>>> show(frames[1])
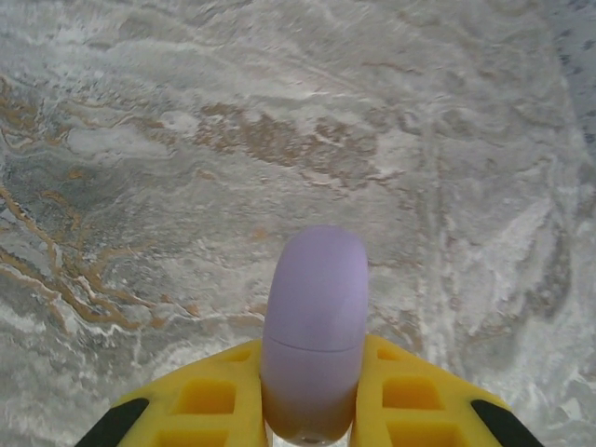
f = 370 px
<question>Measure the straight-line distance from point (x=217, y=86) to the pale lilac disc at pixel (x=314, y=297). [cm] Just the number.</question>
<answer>16</answer>
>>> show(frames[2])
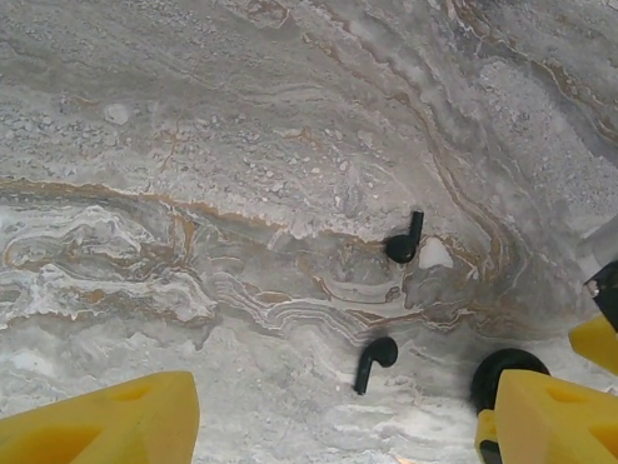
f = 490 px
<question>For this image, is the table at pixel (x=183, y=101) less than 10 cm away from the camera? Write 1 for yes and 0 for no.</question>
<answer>0</answer>
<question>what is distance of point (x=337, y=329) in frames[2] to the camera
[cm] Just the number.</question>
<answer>26</answer>
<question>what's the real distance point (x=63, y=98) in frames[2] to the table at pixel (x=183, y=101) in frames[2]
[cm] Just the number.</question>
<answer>5</answer>
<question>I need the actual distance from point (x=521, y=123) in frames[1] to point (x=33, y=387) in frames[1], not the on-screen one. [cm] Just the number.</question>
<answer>43</answer>
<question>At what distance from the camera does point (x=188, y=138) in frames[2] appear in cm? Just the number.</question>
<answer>24</answer>
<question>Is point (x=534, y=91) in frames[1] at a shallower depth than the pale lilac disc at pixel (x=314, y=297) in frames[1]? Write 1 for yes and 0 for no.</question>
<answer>0</answer>
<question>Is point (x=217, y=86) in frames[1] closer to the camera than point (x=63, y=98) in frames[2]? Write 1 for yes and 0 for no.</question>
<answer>1</answer>
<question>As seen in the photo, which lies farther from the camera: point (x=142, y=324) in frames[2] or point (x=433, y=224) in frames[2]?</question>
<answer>point (x=433, y=224) in frames[2]</answer>
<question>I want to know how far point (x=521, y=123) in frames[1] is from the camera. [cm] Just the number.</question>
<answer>36</answer>
